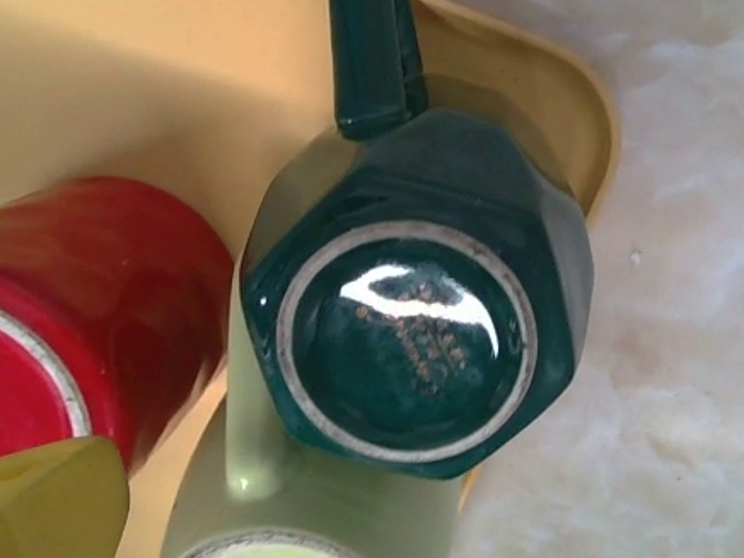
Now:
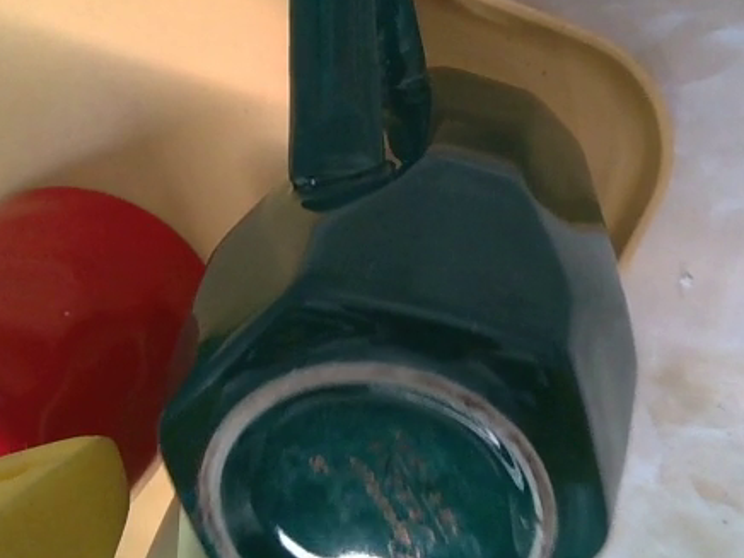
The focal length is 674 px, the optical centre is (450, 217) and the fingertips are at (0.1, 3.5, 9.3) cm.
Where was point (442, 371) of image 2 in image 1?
[457, 226]
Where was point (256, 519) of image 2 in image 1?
[316, 359]
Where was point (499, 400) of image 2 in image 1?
[496, 248]
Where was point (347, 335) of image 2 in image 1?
[389, 204]
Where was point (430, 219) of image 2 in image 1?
[441, 141]
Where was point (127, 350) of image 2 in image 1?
[169, 305]
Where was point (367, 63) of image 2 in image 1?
[391, 46]
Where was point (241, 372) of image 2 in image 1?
[312, 236]
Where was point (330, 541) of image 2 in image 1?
[368, 380]
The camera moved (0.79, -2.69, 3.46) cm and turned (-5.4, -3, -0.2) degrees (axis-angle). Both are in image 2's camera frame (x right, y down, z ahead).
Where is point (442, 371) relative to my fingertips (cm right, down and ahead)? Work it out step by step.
Match in image 1: (457, 226)
Lens distortion: small
Corrected for the turn = (457, 226) rotated by (5.4, 3, 0.2) degrees = (493, 162)
Parallax in y = 162 - 371 = -209 px
Pixels from centre = 162 - 217 = -55 px
Depth = (focal length × move down - pixels from centre × move ahead) / parallax = (674 × (-2.69) - (-55) × 3.46) / (-209) = (-1813.06 - (-190.3)) / (-209) = -1622.76 / (-209) = 7.8 cm
Right of the camera = (x - centre x) × depth / focal length = (442 - 450) × 7.8 / 674 = -0.1 cm
Down from the camera = (y - centre y) × depth / focal length = (371 - 217) × 7.8 / 674 = 1.8 cm
From the fingertips = (right, down, depth) - fingertips = (-0.1, 1.8, 7.8) - (0.1, 3.5, 9.3) = (-0.2, -1.7, -1.5) cm
Between the fingers? no
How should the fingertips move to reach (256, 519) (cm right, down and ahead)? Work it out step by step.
Match in image 1: (316, 359)
Lens distortion: small
Corrected for the turn = (316, 359) rotated by (5.4, 3, 0.2) degrees = (354, 292)
Parallax in y = 292 - 519 = -227 px
Pixels from centre = 292 - 217 = 75 px
Depth = (focal length × move down - pixels from centre × move ahead) / parallax = (674 × (-2.69) - 75 × 3.46) / (-227) = (-1813.06 - 259.5) / (-227) = -2072.56 / (-227) = 9.1 cm
Right of the camera = (x - centre x) × depth / focal length = (256 - 450) × 9.1 / 674 = -2.6 cm
Down from the camera = (y - centre y) × depth / focal length = (519 - 217) × 9.1 / 674 = 4.1 cm
From the fingertips = (right, down, depth) - fingertips = (-2.6, 4.1, 9.1) - (0.1, 3.5, 9.3) = (-2.7, 0.6, -0.2) cm
Between the fingers? maybe
